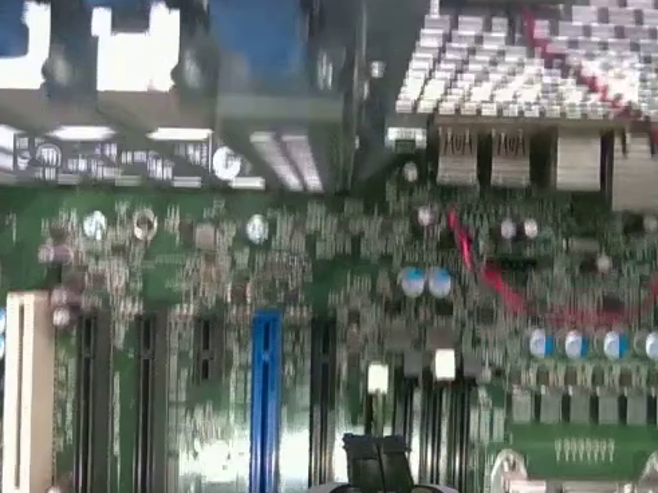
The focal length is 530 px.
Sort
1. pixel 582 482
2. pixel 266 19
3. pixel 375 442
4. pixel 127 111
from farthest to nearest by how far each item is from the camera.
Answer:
1. pixel 582 482
2. pixel 375 442
3. pixel 127 111
4. pixel 266 19

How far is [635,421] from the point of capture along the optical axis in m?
0.180

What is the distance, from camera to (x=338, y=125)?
0.292 feet

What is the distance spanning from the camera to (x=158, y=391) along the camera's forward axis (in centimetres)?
19.0

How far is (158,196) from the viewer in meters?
0.194

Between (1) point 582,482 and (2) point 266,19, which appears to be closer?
(2) point 266,19

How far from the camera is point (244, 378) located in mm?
190

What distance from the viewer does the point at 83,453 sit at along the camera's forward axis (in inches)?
7.42

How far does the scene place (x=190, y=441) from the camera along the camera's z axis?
7.48 inches

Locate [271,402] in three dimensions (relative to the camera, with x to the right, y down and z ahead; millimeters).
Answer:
(-20, 55, 184)

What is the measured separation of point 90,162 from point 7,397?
0.301ft

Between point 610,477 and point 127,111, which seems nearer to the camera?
point 127,111

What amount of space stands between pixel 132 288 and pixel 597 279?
0.168 m

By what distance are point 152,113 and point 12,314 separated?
4.80 inches

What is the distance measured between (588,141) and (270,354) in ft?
0.410

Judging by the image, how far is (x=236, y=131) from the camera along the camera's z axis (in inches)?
3.83

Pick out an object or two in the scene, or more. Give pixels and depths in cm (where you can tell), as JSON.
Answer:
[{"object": "green motherboard", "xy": [324, 264], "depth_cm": 19.1}, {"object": "finned heat sink", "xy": [566, 36]}]

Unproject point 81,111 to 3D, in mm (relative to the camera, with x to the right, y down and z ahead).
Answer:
(-44, -24, 95)
